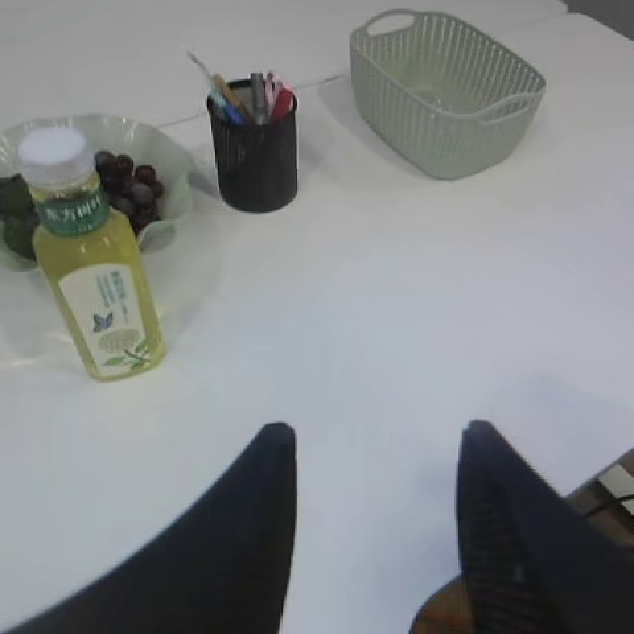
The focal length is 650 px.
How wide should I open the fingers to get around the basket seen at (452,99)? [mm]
223 millimetres.

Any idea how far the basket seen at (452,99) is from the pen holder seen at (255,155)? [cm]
31.9 centimetres.

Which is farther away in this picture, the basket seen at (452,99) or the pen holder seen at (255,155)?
The basket.

